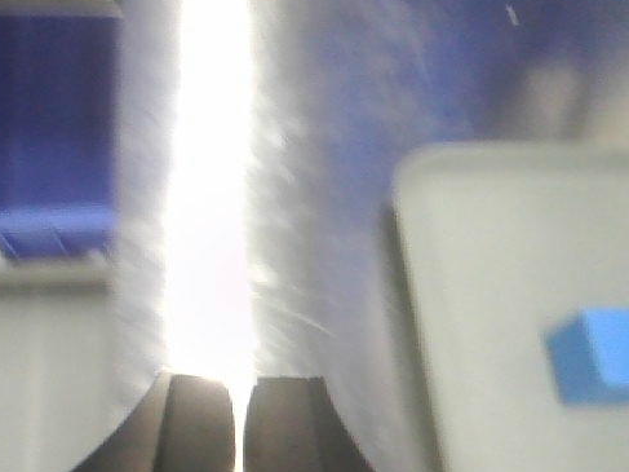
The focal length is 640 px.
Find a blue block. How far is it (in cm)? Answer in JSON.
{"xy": [599, 352], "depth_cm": 26.2}
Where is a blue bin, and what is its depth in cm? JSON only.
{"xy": [34, 166], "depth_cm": 93.5}
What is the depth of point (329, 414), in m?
0.105
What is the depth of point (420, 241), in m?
0.322
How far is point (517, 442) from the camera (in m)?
0.281
